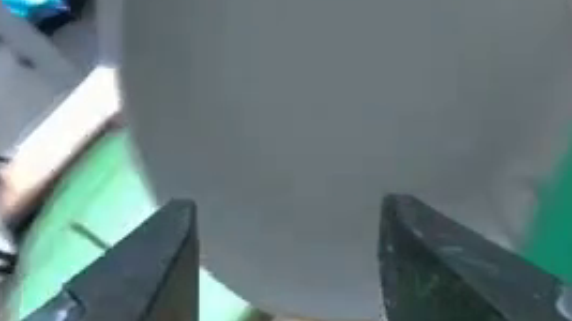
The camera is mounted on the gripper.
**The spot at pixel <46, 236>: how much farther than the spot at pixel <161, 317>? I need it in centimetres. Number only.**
51.5

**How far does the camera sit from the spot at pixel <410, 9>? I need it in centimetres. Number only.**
24.9

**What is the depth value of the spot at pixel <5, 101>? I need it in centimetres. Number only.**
239.7

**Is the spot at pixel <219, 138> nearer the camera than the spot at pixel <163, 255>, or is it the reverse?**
spot at pixel <163, 255>

